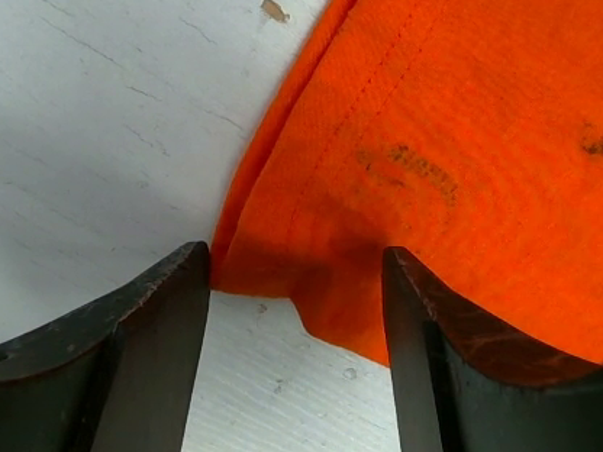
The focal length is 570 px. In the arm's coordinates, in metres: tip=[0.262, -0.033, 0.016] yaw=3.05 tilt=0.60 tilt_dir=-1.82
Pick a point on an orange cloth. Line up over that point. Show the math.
Orange cloth: pixel (535, 94)
Going straight down, the gripper lands at: (292, 250)
Error right in the image ≈ 0.062 m
Error up in the image ≈ 0.042 m
Image right, in the arm's axes = (cos(yaw), sin(yaw)) = (cos(3.05), sin(3.05)) = (-0.996, 0.091)
Image up, in the arm's axes = (-sin(yaw), cos(yaw)) = (-0.091, -0.996)
Move = error right × image right + error up × image up = 0.062 × (-0.996, 0.091) + 0.042 × (-0.091, -0.996) = (-0.066, -0.036) m
New position = tip + move = (0.262, -0.033) + (-0.066, -0.036) = (0.196, -0.069) m
Length of the move = √((-0.066)² + (-0.036)²) = 0.075 m
Lined up before moving (within 0.02 m)? 0.075 ≥ 0.02, so no
